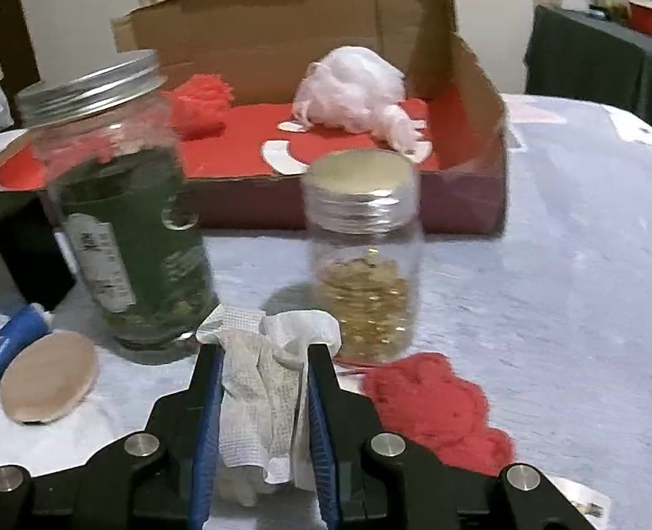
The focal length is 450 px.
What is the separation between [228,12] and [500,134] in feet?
1.143

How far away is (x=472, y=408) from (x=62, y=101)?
160mm

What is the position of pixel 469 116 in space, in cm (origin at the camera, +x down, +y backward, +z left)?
(-10.6, -30.5, -10.8)

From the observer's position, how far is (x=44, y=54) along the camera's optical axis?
137.7 centimetres

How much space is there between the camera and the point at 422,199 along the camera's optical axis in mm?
225

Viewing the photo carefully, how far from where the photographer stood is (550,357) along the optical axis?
0.170 meters

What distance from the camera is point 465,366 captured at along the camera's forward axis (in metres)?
0.172

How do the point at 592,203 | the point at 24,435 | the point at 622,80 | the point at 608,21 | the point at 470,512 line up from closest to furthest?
the point at 470,512 → the point at 24,435 → the point at 592,203 → the point at 622,80 → the point at 608,21

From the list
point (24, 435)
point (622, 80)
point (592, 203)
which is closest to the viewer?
point (24, 435)

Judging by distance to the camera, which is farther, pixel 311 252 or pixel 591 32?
pixel 591 32

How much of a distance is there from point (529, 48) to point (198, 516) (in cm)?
150.4

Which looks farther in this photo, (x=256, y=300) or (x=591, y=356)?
(x=256, y=300)

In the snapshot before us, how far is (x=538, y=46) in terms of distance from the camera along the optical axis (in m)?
1.129

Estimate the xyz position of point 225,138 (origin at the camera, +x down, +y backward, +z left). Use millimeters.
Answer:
(-116, -391, 91)

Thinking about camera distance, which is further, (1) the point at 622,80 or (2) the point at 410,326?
(1) the point at 622,80

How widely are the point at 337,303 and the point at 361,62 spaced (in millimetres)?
261

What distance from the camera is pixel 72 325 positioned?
209 mm

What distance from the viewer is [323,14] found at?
0.402 m

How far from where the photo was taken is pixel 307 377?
0.111 metres

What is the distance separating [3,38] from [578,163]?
1.794m

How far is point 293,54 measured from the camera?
43.2 centimetres

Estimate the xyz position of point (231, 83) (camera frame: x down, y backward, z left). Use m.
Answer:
(-0.201, -0.460, 0.101)

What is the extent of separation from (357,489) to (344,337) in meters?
0.101
